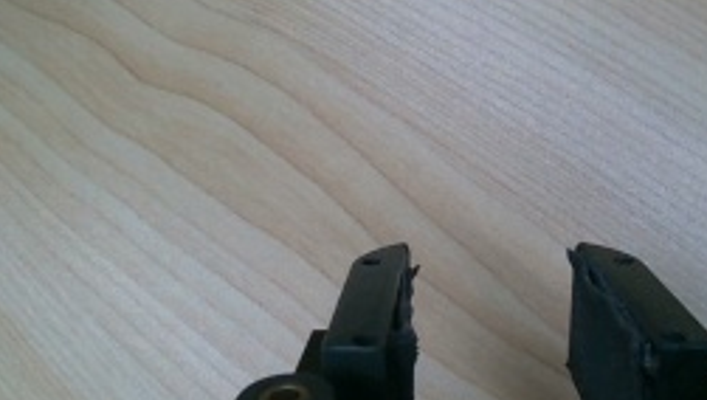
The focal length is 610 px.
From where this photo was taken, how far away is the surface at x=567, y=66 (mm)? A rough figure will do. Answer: 147 mm
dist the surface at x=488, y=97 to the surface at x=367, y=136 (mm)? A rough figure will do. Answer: 32 mm
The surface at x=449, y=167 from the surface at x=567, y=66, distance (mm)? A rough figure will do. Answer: 38 mm
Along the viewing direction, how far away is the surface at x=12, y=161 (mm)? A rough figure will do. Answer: 187 mm
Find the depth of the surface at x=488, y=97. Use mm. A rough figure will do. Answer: 150 mm
